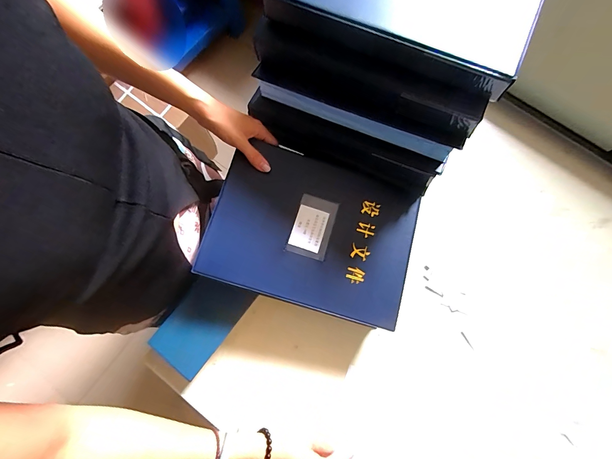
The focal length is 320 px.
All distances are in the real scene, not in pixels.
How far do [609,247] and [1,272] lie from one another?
0.835 m

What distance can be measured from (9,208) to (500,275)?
0.654 metres

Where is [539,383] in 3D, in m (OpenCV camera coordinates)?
(0.387, 0.255, 0.522)

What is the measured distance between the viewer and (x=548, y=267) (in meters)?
0.574

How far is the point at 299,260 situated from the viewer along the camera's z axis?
0.476 metres

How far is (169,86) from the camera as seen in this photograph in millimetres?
428

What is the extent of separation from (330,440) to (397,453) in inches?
4.78

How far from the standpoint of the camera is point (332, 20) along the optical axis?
377 millimetres

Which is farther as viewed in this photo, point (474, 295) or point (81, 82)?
point (474, 295)

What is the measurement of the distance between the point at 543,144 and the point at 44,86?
748 millimetres

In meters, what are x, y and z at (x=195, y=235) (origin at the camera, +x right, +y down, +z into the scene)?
(-0.170, 0.009, 0.485)

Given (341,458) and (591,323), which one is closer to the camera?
(341,458)

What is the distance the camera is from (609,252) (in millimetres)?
574

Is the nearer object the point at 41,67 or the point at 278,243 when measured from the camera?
the point at 41,67

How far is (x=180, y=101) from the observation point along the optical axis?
441 millimetres

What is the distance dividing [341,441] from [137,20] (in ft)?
4.208

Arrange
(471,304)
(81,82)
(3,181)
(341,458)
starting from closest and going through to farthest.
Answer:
(3,181)
(81,82)
(341,458)
(471,304)

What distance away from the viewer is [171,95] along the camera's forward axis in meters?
0.434

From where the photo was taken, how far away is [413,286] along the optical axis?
55.4cm

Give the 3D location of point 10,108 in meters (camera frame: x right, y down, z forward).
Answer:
(-0.180, -0.073, 0.191)

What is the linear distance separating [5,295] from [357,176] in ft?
1.444

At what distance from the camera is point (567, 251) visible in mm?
578

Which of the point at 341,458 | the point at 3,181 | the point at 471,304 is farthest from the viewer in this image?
the point at 471,304
